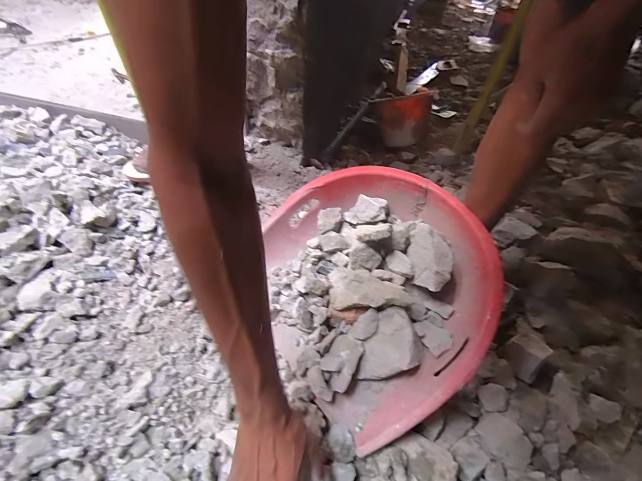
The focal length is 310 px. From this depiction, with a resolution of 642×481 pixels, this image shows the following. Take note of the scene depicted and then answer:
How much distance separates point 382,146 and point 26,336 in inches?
41.59

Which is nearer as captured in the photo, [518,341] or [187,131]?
[187,131]

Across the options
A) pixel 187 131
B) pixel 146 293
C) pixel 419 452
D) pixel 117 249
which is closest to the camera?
pixel 187 131

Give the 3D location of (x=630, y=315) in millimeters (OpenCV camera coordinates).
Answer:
(739, 180, 735)

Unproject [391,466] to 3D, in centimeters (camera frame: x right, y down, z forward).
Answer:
(10.3, 33.0, 45.0)

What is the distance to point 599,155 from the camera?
1.187 metres

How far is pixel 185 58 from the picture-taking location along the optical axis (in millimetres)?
169

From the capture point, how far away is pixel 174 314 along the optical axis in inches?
20.17

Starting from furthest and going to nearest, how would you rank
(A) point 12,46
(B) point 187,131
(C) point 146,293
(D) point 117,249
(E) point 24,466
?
(A) point 12,46
(D) point 117,249
(C) point 146,293
(E) point 24,466
(B) point 187,131

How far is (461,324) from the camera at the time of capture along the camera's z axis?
52.8 cm

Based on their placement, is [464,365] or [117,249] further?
[117,249]

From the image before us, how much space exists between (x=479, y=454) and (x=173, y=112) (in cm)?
63.2

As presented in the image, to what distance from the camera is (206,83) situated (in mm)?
182

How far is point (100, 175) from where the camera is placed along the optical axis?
2.460 feet

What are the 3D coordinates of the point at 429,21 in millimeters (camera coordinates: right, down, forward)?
(717, -1441, 2028)

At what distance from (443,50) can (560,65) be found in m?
1.810

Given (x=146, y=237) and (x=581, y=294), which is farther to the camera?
(x=581, y=294)

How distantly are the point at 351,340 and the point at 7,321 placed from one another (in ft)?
1.764

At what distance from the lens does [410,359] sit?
0.488m

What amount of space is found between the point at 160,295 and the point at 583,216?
45.71 inches

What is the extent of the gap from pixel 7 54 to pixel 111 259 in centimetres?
119.4

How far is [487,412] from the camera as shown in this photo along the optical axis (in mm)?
550

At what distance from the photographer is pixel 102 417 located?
40.9cm
